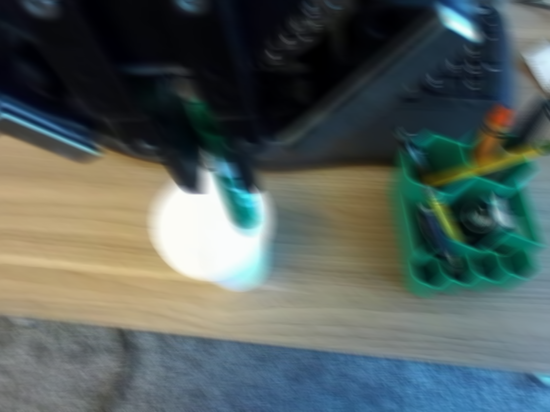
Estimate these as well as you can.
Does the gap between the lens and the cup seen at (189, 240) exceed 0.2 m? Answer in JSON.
{"value": true}
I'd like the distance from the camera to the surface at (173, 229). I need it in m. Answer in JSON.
{"value_m": 0.321}
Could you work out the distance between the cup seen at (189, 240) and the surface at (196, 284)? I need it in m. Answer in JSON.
{"value_m": 0.109}
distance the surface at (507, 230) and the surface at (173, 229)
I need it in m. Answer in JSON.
{"value_m": 0.273}
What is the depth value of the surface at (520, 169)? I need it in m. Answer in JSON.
{"value_m": 0.348}
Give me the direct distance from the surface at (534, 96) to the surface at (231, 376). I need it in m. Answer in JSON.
{"value_m": 0.923}
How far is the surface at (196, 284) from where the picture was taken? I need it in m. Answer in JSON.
{"value_m": 0.413}
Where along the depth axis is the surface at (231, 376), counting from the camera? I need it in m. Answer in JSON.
{"value_m": 1.079}
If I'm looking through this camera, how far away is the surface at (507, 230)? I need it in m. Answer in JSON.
{"value_m": 0.346}
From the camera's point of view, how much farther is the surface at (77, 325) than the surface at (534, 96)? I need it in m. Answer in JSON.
{"value_m": 0.678}
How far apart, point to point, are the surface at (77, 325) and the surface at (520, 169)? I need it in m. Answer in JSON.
{"value_m": 1.140}
